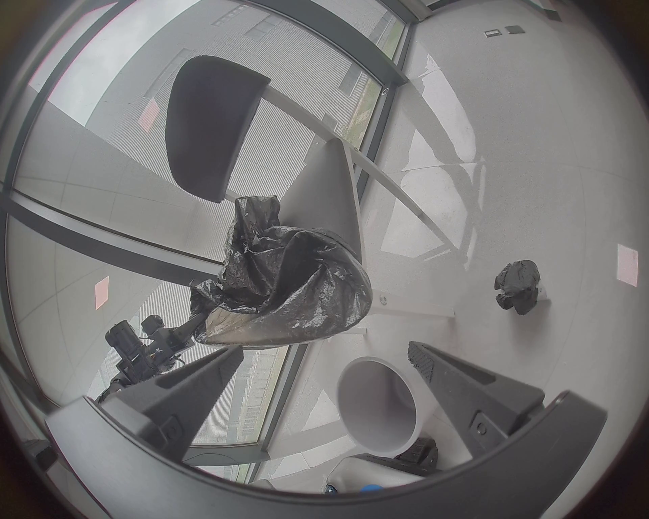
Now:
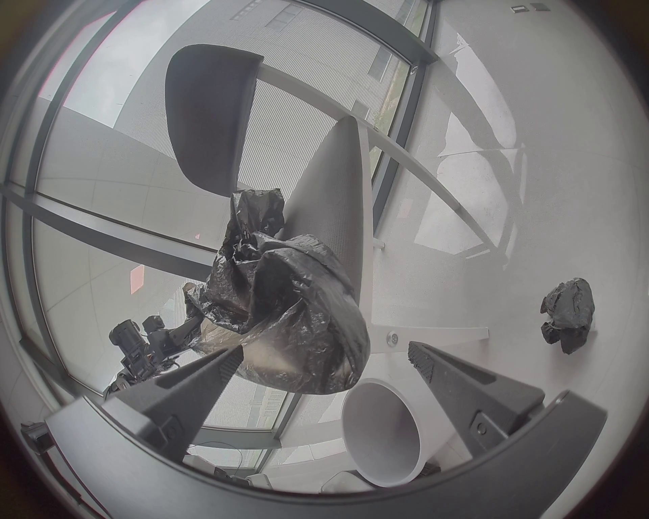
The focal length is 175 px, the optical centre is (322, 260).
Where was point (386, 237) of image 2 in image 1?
hidden
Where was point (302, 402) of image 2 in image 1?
[285, 413]
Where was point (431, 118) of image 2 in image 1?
[397, 137]
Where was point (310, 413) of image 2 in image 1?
[293, 423]
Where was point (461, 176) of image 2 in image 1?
[423, 188]
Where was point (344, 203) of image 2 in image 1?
[342, 205]
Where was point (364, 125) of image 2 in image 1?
[347, 146]
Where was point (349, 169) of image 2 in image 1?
[342, 181]
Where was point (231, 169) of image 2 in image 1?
[223, 176]
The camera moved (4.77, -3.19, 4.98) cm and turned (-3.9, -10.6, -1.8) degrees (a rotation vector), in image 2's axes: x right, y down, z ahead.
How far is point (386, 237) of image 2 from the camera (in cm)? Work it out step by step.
Same point in image 1: hidden, so can't triangulate
Depth by eye ≈ 69.0 cm
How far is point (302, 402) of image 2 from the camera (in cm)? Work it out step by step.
Same point in image 1: (285, 413)
Lens distortion: too large to triangulate
Depth by eye ≈ 95.2 cm
